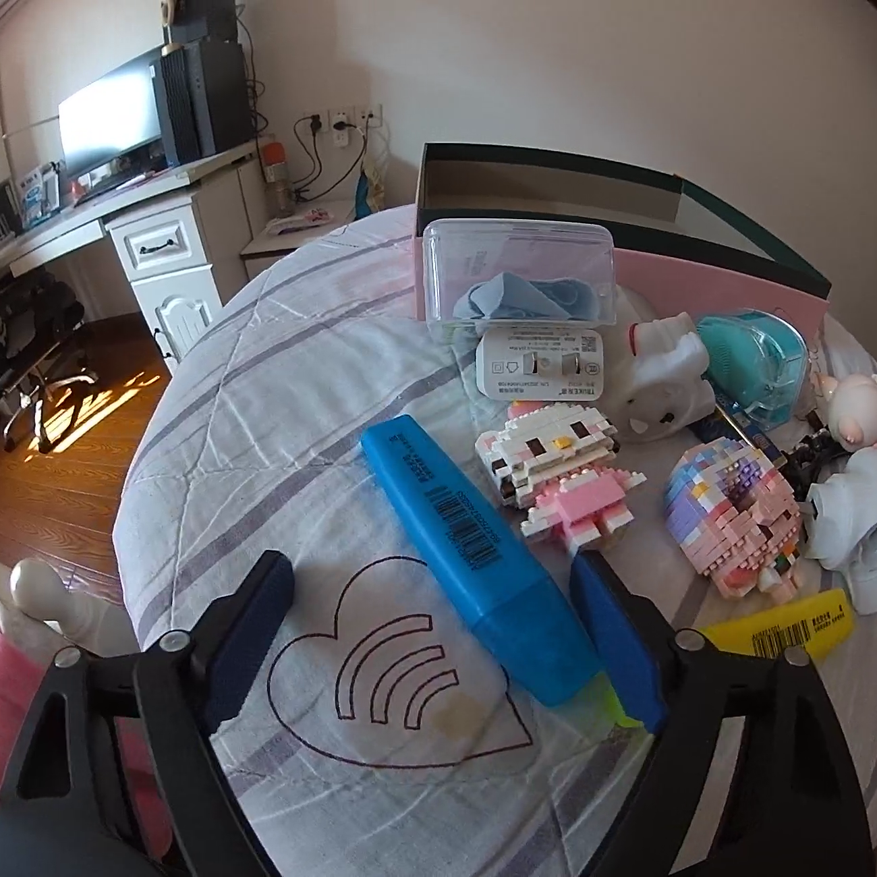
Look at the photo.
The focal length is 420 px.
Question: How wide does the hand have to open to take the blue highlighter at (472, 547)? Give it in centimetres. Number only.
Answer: 2.3

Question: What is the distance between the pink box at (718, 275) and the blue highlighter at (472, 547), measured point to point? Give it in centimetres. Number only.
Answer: 20.1

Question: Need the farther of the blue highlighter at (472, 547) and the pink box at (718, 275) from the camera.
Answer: pink box

